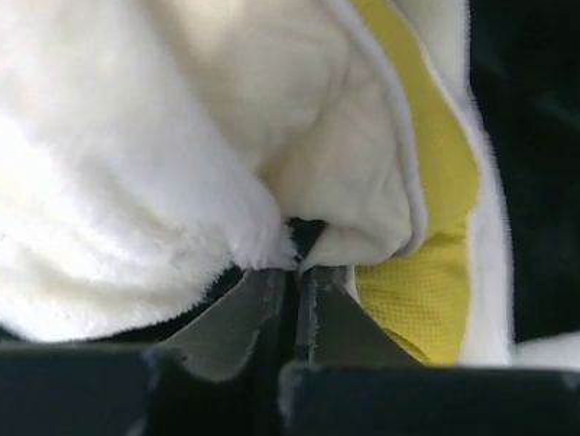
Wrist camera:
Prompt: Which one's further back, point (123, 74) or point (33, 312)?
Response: Point (33, 312)

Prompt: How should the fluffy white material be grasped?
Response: Gently, by pinching a fold.

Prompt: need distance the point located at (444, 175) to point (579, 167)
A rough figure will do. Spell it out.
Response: Seven centimetres

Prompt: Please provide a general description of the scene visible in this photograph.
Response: The photograph shows a close view of soft fabric items, including fluffy white material and smoother cream-coloured cloth. A yellow textured fabric with pale edging appears on the right, against a dark background. The dark fingers of a gripper are visible at the bottom, close to the fabric.

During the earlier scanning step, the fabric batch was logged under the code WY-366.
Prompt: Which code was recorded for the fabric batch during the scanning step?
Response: The fabric batch was recorded under the code WY-366.

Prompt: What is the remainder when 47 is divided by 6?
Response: The remainder is 5.

